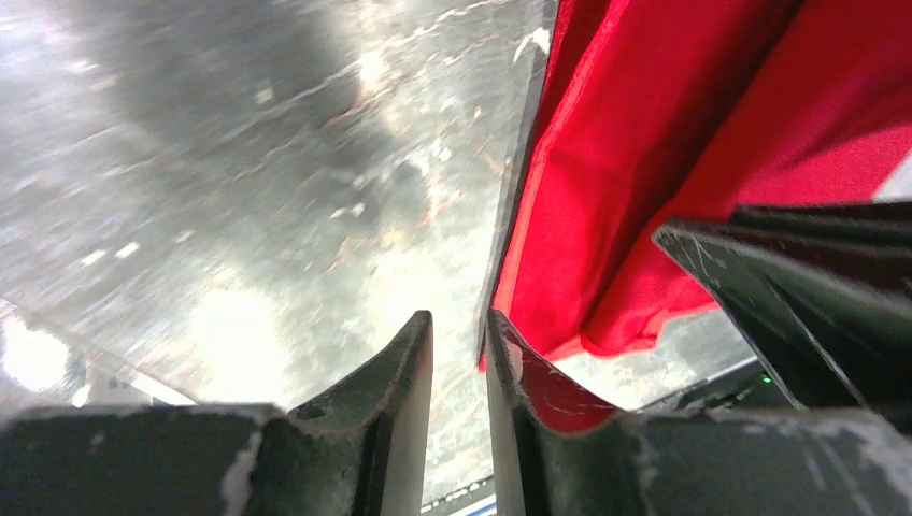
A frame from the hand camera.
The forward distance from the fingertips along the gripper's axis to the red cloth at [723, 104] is 0.076m.
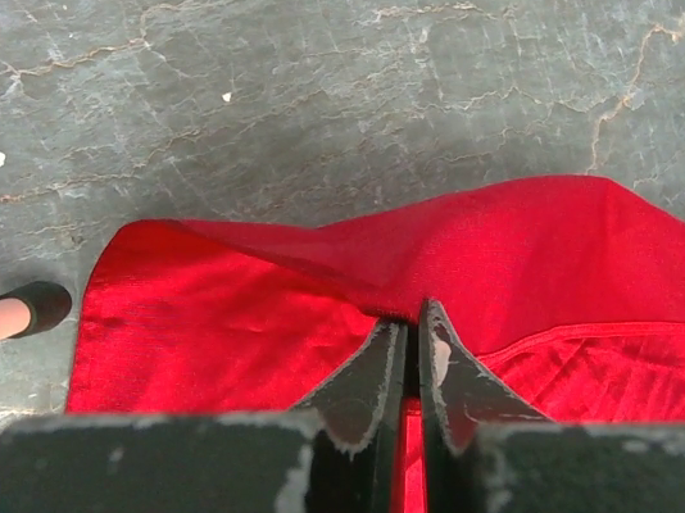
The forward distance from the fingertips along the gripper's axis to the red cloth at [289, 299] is 0.070m.
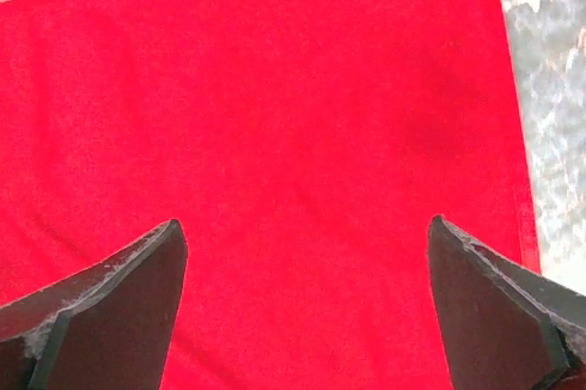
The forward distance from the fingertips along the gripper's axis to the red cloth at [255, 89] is 0.128m.
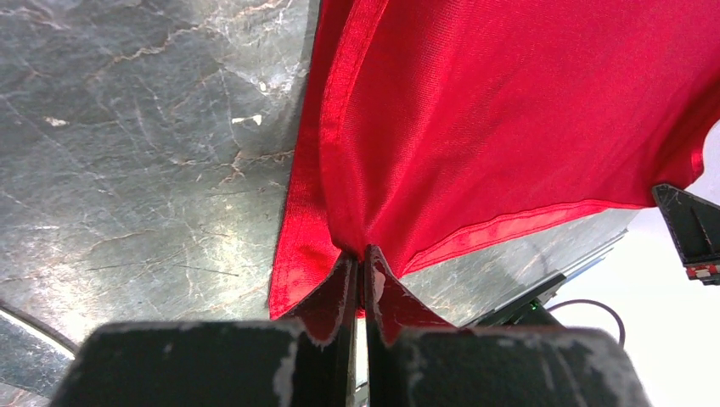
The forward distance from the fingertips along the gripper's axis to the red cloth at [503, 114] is 0.063m.
